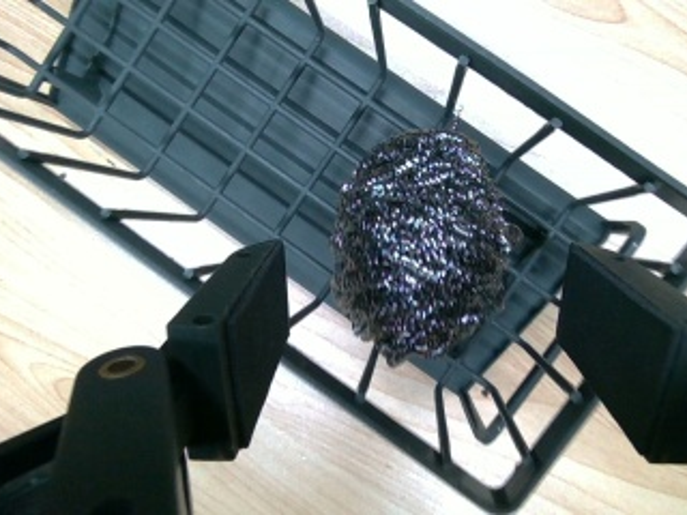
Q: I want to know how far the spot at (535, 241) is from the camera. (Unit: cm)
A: Close to 17.2cm.
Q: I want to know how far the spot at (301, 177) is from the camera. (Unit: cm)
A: Close to 19.3cm.
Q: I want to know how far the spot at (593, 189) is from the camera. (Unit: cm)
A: Close to 20.6cm.
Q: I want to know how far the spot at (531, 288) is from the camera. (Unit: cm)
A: Close to 17.7cm.
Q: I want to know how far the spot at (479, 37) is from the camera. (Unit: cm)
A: Close to 21.0cm.
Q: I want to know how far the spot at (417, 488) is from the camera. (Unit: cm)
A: Close to 21.8cm.
